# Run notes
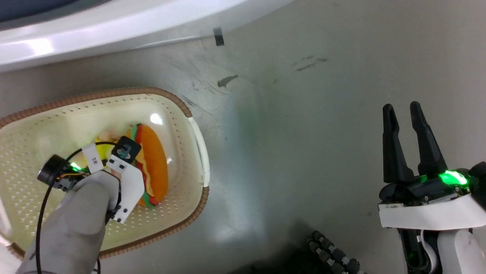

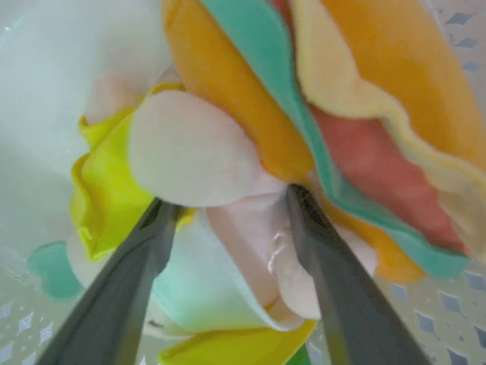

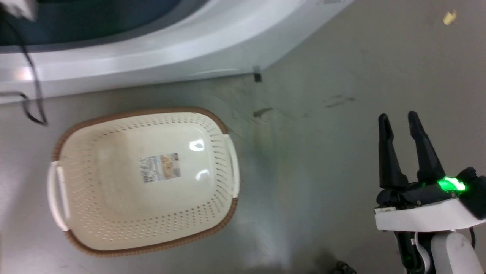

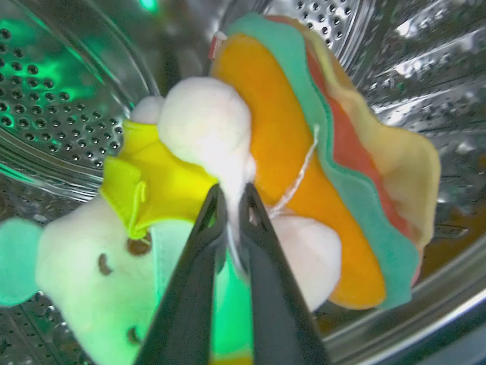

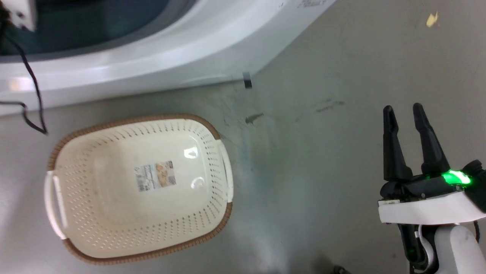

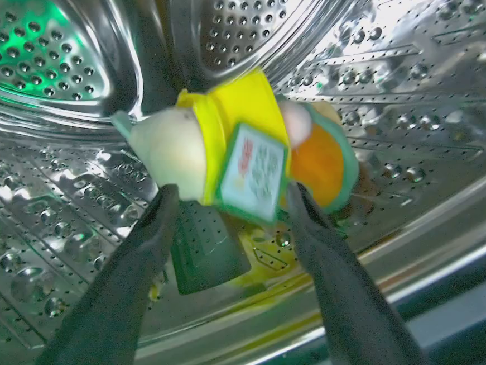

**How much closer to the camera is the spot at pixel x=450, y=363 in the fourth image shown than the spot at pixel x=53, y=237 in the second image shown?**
4 centimetres.

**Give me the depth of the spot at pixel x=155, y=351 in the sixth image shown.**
11 centimetres.

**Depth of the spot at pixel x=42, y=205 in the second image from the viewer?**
14 centimetres.

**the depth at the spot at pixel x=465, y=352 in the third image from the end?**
12 centimetres.

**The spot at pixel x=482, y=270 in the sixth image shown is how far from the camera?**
10 centimetres.

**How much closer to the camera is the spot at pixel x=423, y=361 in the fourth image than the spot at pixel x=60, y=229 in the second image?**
3 centimetres.

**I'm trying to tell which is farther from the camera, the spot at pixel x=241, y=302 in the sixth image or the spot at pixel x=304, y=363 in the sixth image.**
The spot at pixel x=241, y=302 in the sixth image.

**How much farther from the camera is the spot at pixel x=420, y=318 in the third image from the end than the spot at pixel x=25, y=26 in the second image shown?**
3 centimetres.

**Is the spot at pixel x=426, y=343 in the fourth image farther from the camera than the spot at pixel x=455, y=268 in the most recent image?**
Yes.

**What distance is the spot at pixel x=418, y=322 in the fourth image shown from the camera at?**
13 centimetres.

